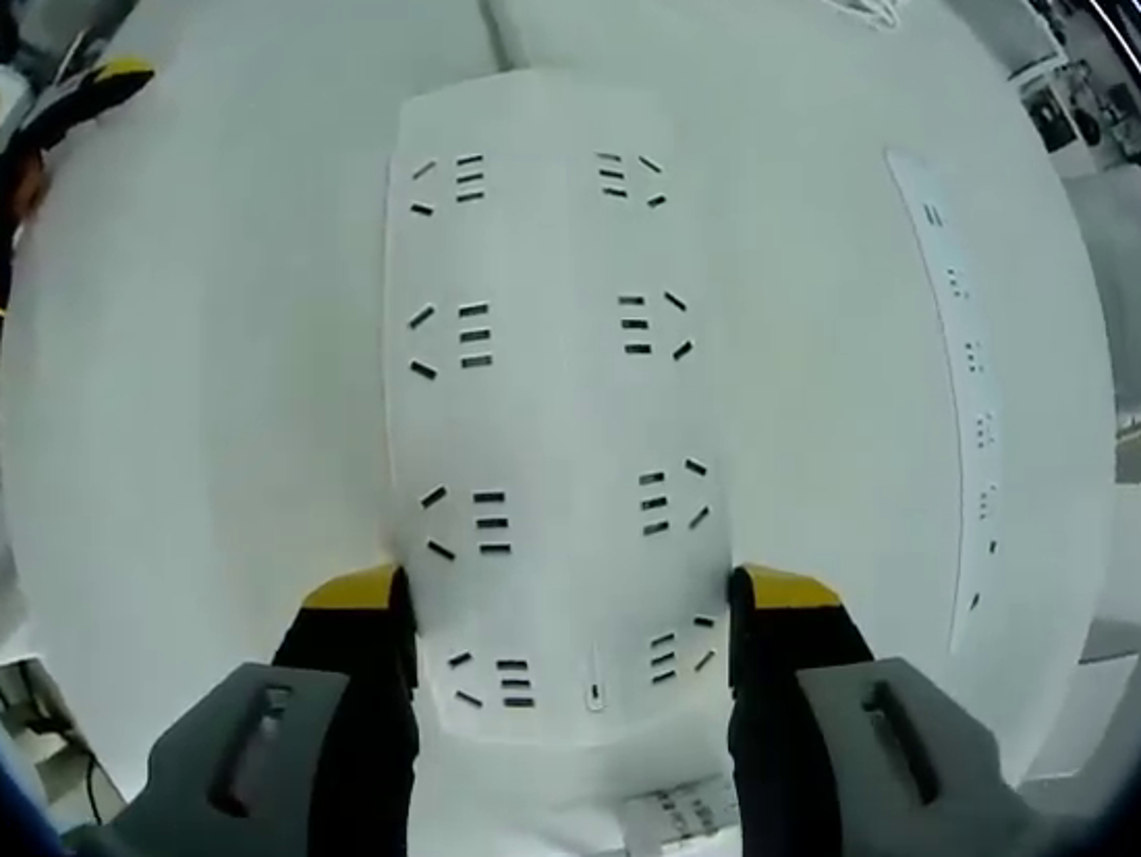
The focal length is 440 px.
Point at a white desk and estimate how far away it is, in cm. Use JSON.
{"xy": [202, 407], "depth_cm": 11.7}
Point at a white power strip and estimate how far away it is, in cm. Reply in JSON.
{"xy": [554, 366], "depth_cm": 11.0}
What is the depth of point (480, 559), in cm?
10.0
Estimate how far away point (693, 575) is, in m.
0.109
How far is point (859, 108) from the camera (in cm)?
17.4
